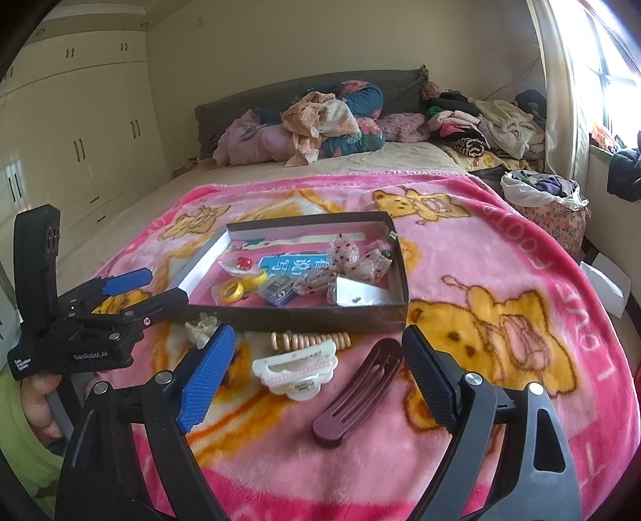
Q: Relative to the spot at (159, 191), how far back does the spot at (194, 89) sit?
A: approx. 0.58 meters
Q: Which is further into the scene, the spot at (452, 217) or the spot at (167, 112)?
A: the spot at (167, 112)
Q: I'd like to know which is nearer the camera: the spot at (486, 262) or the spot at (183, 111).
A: the spot at (486, 262)
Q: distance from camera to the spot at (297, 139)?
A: approx. 1.15 meters
